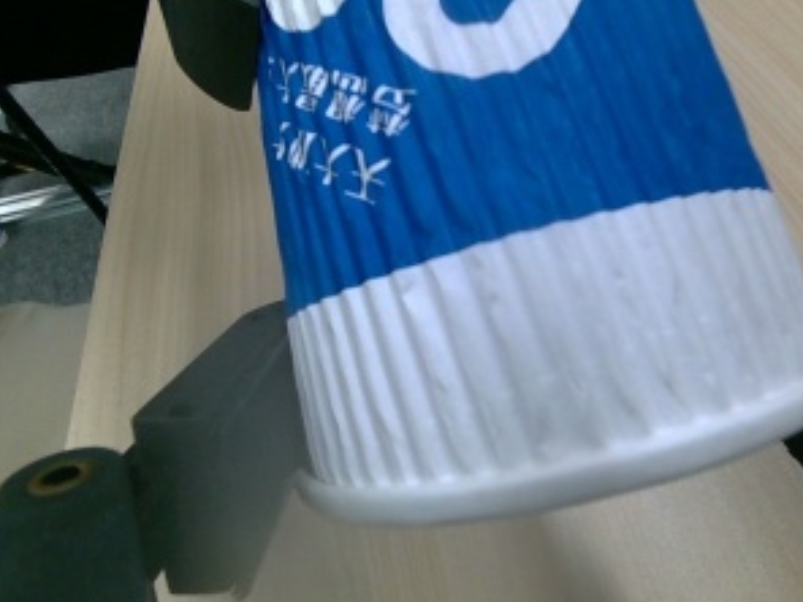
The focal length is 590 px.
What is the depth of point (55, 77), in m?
1.362
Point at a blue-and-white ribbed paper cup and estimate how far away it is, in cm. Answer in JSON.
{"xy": [560, 340], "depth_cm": 5.7}
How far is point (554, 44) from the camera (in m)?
0.060
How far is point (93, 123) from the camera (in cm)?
139.2
